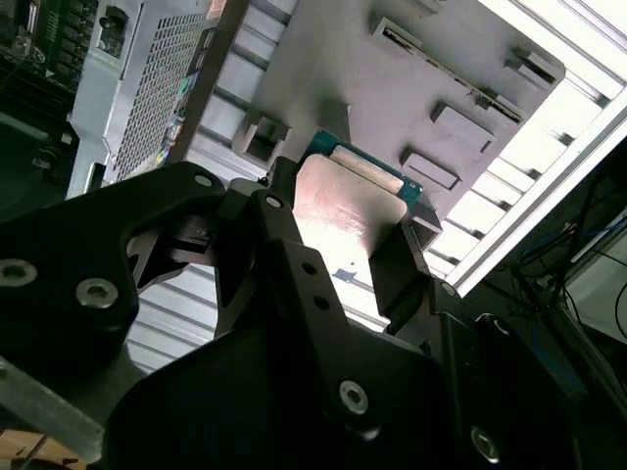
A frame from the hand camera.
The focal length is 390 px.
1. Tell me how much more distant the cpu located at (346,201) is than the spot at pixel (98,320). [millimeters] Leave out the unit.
85
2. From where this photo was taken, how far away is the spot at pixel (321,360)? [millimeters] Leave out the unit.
67
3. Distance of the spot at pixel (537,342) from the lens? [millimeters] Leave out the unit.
1635
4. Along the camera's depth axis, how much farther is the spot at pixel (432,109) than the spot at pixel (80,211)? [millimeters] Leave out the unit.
258
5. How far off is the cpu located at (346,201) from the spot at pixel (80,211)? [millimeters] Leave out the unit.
90
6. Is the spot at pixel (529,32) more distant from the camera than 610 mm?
no
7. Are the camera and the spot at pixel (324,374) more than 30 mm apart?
yes
